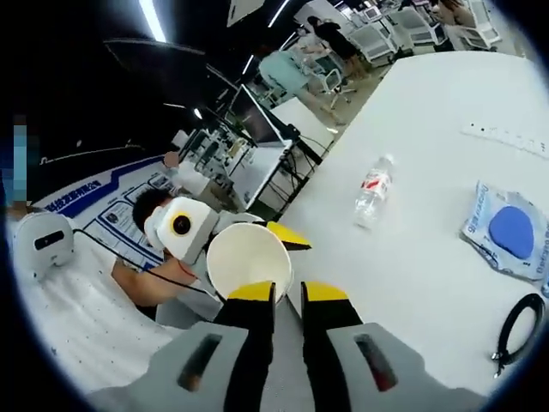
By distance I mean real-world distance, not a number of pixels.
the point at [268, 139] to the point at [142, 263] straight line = 166.9 centimetres
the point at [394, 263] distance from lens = 27.0 centimetres
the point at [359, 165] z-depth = 48.4 centimetres
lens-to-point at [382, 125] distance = 49.0 centimetres
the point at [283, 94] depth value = 483.4 centimetres
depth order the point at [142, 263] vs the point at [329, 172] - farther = The point at [142, 263]
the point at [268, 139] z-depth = 64.7 centimetres
